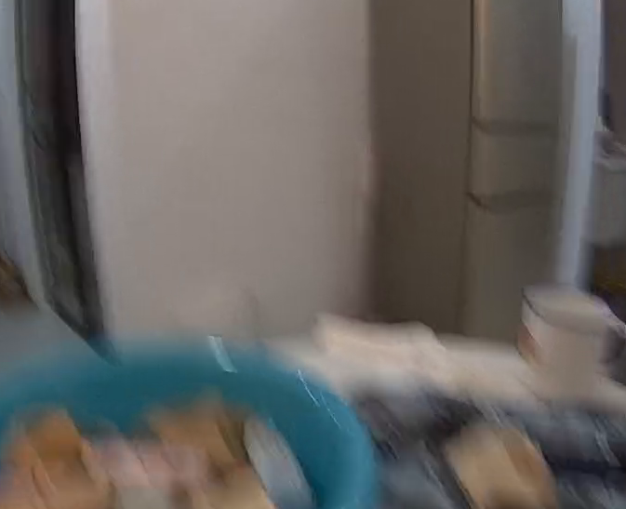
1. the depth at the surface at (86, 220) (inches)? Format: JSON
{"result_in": 89.2}
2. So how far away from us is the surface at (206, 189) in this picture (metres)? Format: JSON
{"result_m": 1.734}
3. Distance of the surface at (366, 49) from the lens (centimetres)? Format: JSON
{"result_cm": 200.1}
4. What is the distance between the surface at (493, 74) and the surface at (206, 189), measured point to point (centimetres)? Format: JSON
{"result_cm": 95.4}
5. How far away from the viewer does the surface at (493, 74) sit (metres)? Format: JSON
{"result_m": 1.698}
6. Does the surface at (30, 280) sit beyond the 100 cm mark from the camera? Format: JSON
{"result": true}
